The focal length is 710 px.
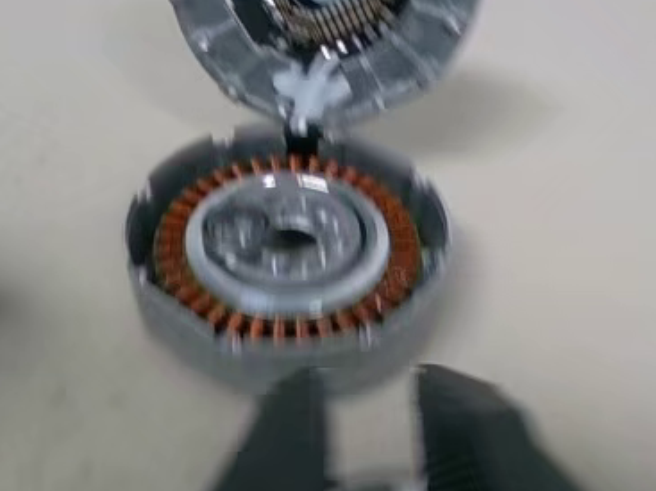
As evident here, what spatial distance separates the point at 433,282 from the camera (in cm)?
19.1

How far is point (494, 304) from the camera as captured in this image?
0.22 meters

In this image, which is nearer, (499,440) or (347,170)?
(499,440)

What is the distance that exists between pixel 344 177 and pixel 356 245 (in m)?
0.03

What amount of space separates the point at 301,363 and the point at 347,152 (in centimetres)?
8.5

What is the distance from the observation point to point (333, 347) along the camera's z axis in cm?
17.6

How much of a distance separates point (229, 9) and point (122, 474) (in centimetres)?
14.1

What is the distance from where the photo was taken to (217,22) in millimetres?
221

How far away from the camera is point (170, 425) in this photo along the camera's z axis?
0.605ft

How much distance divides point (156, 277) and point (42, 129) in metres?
0.12

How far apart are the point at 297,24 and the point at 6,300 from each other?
0.12 m

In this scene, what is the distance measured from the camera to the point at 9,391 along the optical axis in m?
0.19

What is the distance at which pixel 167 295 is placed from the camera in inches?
7.17

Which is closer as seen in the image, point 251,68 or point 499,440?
point 499,440

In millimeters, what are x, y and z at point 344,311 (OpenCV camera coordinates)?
(4, 18, 189)

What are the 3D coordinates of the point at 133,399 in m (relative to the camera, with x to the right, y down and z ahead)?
(-0.054, 0.043, 0.190)

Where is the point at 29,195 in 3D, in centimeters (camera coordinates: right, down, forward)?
(-10.7, -1.8, 24.9)

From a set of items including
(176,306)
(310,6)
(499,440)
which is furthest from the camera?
(310,6)

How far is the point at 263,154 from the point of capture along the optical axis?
238 millimetres

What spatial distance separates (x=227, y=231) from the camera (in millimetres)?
206

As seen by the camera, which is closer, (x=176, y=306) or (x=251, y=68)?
(x=176, y=306)

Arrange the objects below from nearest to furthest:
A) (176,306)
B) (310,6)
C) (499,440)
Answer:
1. (499,440)
2. (176,306)
3. (310,6)
